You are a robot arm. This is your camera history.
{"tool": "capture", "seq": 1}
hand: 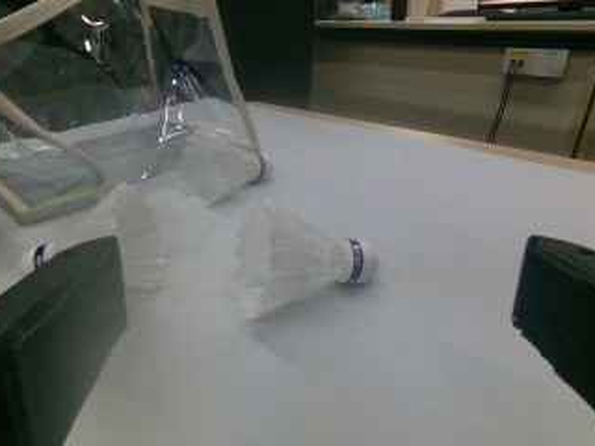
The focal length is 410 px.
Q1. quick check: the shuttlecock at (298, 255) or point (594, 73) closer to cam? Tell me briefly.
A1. Looks like the shuttlecock at (298, 255).

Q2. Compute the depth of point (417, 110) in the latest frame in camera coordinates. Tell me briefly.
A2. 170.0 cm from the camera.

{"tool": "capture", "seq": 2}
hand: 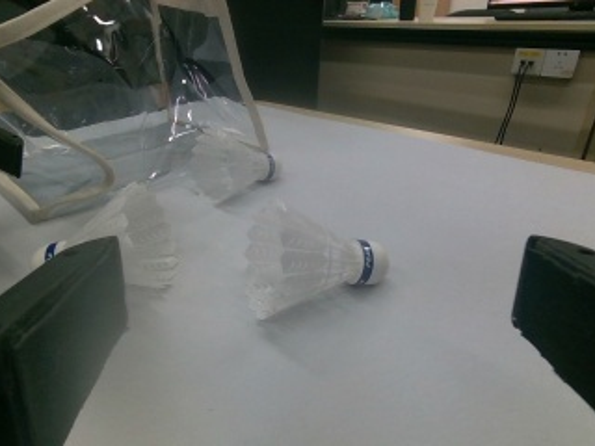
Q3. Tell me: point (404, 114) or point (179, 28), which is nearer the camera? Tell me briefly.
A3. Point (179, 28) is closer.

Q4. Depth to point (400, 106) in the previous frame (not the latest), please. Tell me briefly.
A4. 174.0 cm, roughly.

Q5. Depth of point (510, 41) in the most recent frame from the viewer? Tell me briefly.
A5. 141.2 cm from the camera.

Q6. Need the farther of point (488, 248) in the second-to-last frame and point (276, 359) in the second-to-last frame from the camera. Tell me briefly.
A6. Point (488, 248) in the second-to-last frame is further.

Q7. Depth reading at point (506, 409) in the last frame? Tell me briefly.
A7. Point (506, 409) in the last frame sits about 16.7 cm away.

